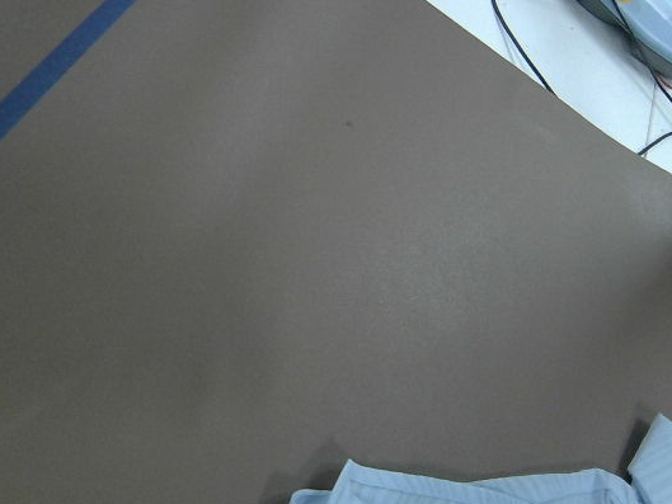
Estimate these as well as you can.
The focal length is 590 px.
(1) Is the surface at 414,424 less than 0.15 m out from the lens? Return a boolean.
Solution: False
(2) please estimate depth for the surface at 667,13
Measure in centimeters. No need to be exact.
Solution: Approximately 64 cm.
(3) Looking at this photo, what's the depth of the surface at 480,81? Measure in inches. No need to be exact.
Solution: Approximately 14 in.
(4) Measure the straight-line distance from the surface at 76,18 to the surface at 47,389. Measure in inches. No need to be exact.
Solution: Approximately 6 in.
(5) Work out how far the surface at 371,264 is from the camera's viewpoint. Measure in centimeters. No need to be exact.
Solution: Approximately 27 cm.
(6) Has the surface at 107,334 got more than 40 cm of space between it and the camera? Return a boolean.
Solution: False
